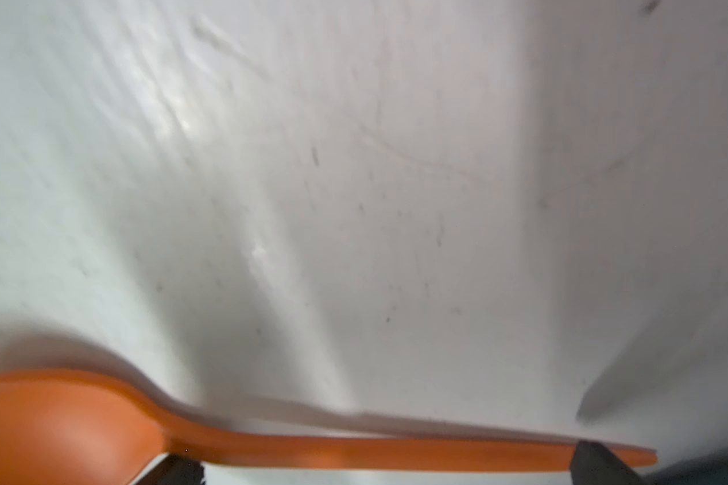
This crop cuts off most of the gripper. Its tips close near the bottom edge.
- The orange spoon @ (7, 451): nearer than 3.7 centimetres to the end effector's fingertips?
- nope
